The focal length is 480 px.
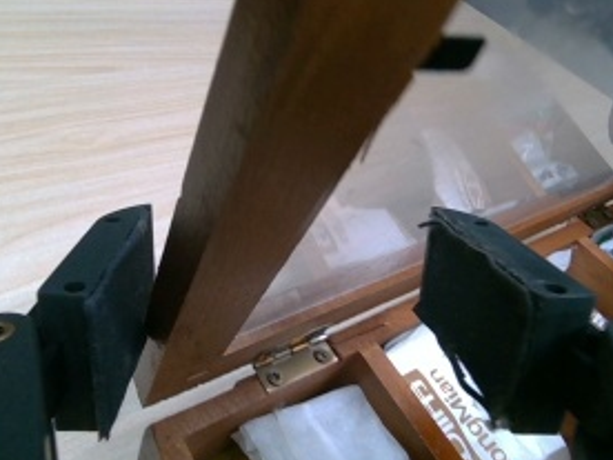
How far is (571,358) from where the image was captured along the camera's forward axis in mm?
74

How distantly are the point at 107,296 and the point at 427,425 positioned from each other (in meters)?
0.099

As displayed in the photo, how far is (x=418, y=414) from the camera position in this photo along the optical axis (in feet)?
0.447

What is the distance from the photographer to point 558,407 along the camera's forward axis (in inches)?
3.05

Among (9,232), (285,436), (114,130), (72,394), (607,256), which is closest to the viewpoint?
(72,394)

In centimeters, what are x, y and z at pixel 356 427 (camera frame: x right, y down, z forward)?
(1.3, 5.4, 13.4)

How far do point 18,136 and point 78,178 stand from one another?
41 millimetres

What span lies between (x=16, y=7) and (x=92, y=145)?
14.8cm

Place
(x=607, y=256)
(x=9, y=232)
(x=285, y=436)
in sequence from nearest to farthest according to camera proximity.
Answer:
(x=285, y=436) → (x=9, y=232) → (x=607, y=256)

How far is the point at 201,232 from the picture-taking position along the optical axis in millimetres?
62

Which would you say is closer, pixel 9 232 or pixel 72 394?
pixel 72 394

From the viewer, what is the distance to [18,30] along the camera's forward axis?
0.281 m

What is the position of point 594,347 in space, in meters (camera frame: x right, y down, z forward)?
(0.040, 0.017, 0.073)

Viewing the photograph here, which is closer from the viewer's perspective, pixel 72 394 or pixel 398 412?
pixel 72 394

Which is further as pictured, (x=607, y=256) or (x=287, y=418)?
(x=607, y=256)

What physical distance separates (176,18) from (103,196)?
19.9 centimetres

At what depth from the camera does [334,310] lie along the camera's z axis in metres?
0.139

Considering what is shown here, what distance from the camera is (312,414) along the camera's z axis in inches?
5.26

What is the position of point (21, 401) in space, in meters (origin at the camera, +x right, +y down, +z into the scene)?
(-0.032, 0.019, 0.051)

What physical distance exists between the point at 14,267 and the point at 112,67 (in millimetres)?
158

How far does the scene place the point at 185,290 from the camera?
71 millimetres

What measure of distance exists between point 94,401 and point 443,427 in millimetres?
118

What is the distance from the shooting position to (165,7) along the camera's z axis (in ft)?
1.177
